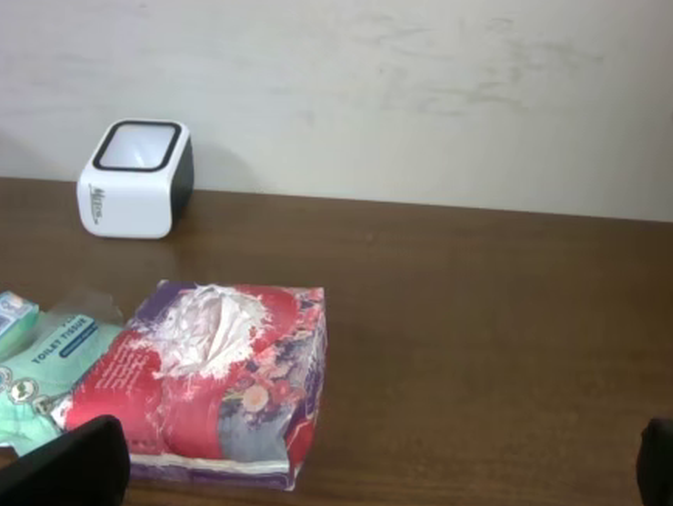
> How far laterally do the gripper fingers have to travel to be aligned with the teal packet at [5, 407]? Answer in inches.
left 7.6in
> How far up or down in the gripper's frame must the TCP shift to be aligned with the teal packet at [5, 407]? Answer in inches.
down 4.2in
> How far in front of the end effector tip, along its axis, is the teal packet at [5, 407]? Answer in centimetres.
around 13.1cm
